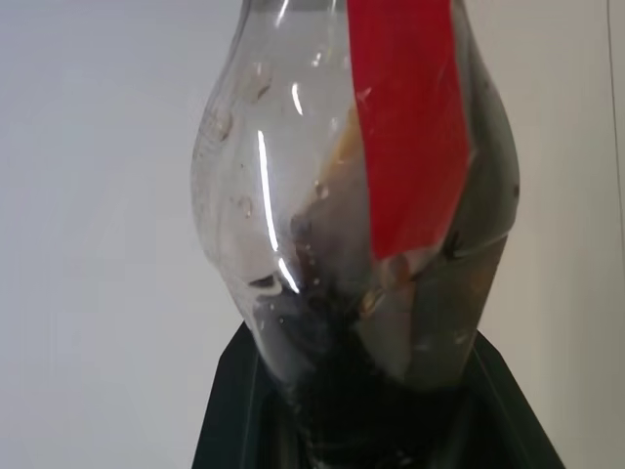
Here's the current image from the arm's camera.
Q: Tell which is farther away: the spot at x=207, y=408 or the spot at x=620, y=258.
A: spot at x=620, y=258
Q: Am I right that the spot at x=615, y=205 is closer to the camera than the spot at x=263, y=368, or not? (Y/N)
A: N
Q: What's the z-distance of the spot at x=623, y=204 from the camera, in millimeters? Leave out the unit.
A: 211
Q: Along the optical axis, what's the offset from the spot at x=523, y=405 to the spot at x=622, y=149, in millimeters? Leave out the unit.
A: 156
Q: how far between the spot at x=615, y=205 and the spot at x=523, y=405
Use millimeters. Leave out the unit.
A: 208
